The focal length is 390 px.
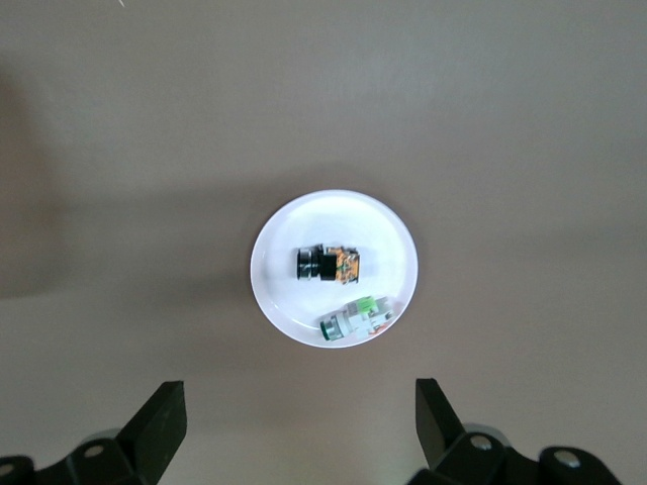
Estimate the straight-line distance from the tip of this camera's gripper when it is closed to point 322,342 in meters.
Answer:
0.297

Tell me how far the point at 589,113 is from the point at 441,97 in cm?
16.0

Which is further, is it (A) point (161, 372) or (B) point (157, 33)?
(A) point (161, 372)

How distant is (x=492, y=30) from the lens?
383 mm

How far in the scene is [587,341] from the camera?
0.482 m

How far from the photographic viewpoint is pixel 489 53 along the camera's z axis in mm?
389

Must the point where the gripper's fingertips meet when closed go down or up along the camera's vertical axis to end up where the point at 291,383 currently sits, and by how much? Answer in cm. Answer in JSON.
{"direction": "down", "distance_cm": 11.4}

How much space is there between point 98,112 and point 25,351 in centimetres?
30.1

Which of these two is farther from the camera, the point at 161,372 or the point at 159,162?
the point at 161,372

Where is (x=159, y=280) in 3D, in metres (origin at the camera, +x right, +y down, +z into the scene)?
(-0.190, 0.042, 0.446)

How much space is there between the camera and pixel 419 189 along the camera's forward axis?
0.425 metres

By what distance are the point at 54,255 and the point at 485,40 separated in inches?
20.21

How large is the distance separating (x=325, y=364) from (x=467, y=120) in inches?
12.72

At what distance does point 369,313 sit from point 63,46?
0.409 m

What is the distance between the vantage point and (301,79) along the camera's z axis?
0.392m

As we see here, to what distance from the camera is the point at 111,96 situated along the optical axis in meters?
0.391

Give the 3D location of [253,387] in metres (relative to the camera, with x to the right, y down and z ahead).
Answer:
(-0.090, 0.179, 0.487)

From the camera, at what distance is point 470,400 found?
1.644 ft

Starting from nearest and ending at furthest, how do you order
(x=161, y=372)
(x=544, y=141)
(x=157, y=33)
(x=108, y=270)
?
(x=157, y=33) → (x=544, y=141) → (x=108, y=270) → (x=161, y=372)

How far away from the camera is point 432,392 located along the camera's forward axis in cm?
13.3

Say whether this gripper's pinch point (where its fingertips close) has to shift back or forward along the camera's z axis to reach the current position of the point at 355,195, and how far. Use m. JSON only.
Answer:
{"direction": "forward", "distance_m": 0.254}

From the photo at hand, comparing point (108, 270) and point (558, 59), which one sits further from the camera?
point (108, 270)

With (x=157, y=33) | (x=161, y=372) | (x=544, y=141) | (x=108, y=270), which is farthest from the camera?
(x=161, y=372)

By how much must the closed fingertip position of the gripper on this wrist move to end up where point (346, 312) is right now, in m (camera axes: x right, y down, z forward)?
(0.034, 0.019, 0.283)

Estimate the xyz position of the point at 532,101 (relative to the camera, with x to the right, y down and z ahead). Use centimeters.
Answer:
(21.4, -14.8, 40.2)

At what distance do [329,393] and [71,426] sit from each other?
1.092ft

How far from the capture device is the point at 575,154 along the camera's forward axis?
418 mm
